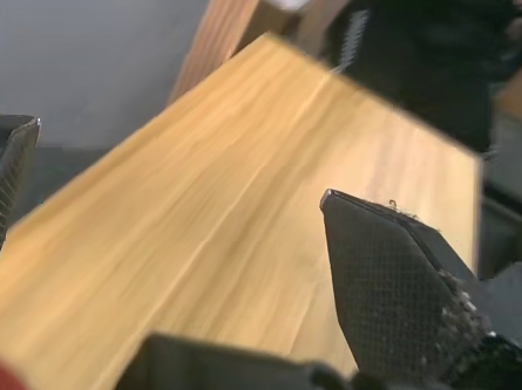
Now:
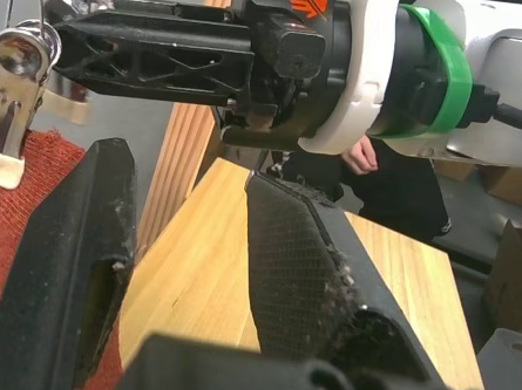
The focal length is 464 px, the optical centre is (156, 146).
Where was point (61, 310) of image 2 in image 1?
on the gripper
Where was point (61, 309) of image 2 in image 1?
on the gripper
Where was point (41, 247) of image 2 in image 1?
on the gripper
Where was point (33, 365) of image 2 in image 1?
on the gripper
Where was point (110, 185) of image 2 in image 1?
on the gripper
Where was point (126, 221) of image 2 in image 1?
on the gripper
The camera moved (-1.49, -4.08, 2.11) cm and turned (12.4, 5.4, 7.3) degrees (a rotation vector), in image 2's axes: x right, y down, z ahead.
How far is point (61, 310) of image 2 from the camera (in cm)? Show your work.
Same point in image 1: it moves with the camera, so can't triangulate
Estimated depth: about 5.3 cm
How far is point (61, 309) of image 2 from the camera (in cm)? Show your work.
Same point in image 1: it moves with the camera, so can't triangulate
Estimated depth: about 5.3 cm
